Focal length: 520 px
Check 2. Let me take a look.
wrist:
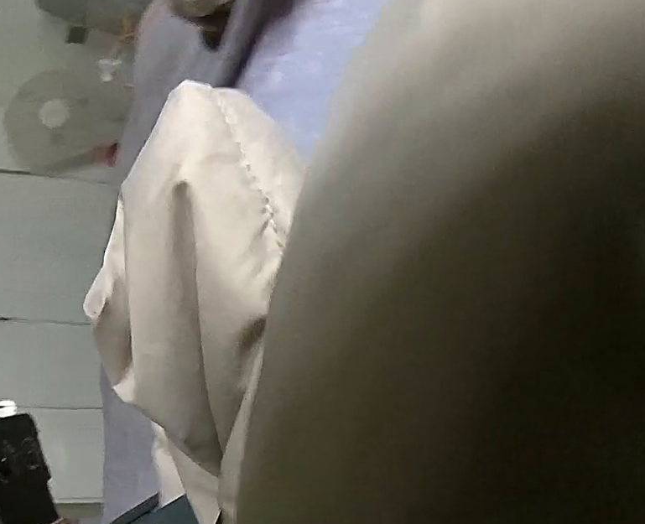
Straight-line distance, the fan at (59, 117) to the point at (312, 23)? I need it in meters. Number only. 1.93
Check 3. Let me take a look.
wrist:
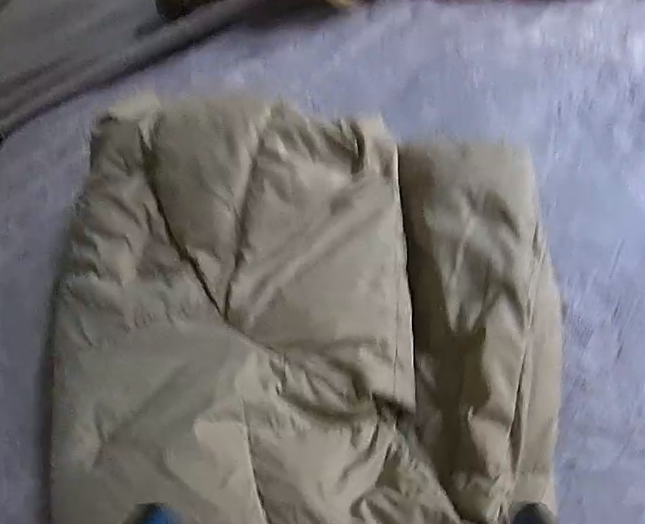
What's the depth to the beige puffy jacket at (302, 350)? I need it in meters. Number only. 0.22
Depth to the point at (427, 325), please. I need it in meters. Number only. 0.23
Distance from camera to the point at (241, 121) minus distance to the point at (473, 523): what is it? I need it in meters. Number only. 0.11
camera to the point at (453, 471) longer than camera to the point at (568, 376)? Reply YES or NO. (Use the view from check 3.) NO.
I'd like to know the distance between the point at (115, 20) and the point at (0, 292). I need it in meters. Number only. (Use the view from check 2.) 1.19
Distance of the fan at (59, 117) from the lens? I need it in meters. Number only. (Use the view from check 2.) 2.04
